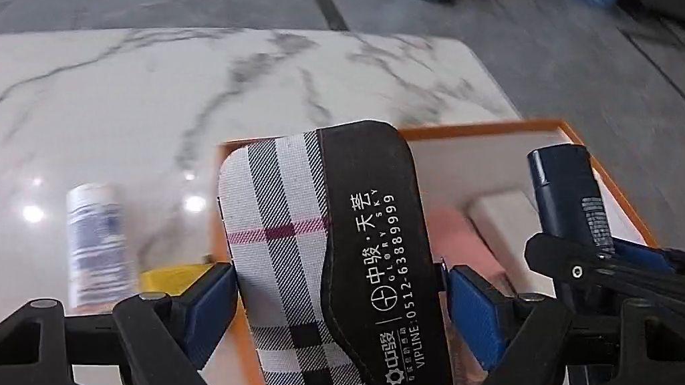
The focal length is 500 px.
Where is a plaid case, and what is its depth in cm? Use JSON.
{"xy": [325, 278], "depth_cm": 13.9}
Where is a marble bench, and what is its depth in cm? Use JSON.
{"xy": [11, 111], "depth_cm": 40.2}
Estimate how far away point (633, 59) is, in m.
1.980
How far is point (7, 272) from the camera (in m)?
0.299
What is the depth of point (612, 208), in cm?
36.1
